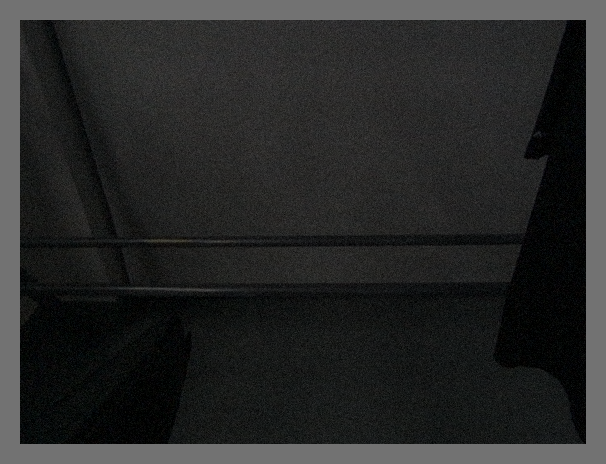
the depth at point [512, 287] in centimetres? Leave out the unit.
86.7
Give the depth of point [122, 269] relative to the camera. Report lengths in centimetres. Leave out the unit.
172.0
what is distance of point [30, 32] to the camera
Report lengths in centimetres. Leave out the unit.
128.8
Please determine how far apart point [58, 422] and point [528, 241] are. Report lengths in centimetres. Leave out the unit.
83.8
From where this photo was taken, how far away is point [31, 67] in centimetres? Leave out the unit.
130.5
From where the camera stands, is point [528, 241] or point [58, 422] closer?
point [58, 422]
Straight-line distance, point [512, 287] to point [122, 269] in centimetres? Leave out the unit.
131.7
